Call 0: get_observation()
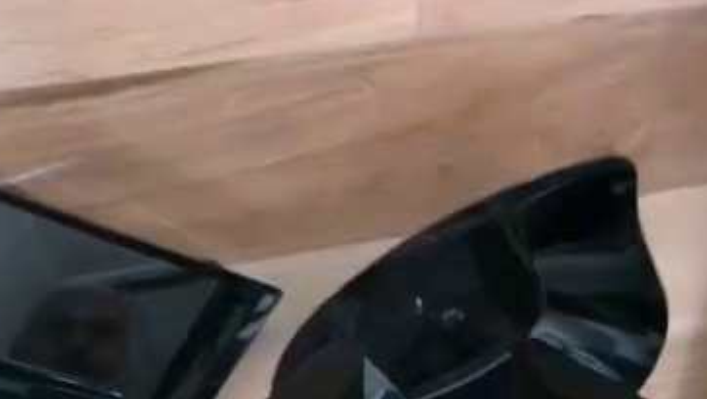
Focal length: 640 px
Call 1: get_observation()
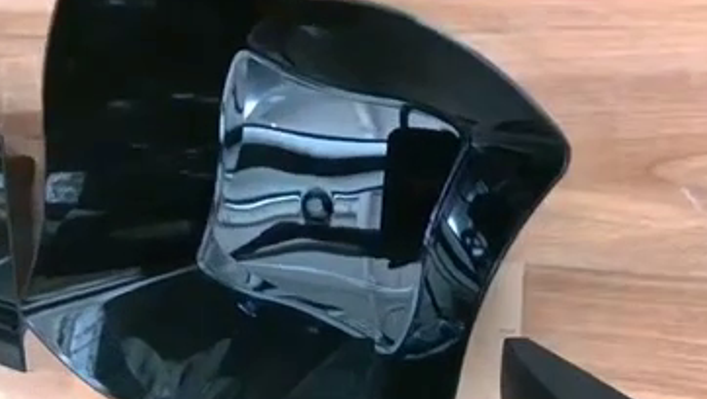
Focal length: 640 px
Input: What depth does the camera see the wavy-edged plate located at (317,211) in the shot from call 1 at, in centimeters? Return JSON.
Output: {"result_cm": 12.4}
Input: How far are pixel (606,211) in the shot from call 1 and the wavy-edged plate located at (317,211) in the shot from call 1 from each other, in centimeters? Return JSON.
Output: {"result_cm": 5.5}
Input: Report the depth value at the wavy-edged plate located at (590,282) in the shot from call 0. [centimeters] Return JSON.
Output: {"result_cm": 15.4}
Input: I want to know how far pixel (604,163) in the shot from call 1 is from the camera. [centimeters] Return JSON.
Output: {"result_cm": 11.7}
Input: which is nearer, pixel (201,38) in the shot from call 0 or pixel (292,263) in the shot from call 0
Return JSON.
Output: {"result": "pixel (201,38) in the shot from call 0"}
